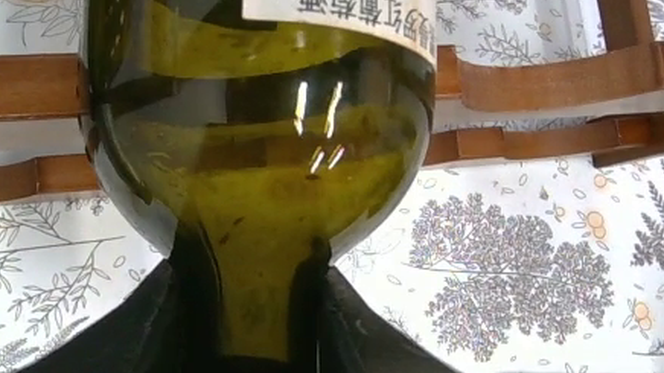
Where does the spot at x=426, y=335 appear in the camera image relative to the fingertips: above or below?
below

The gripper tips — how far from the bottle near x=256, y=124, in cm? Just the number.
5.8

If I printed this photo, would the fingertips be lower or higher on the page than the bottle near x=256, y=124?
lower

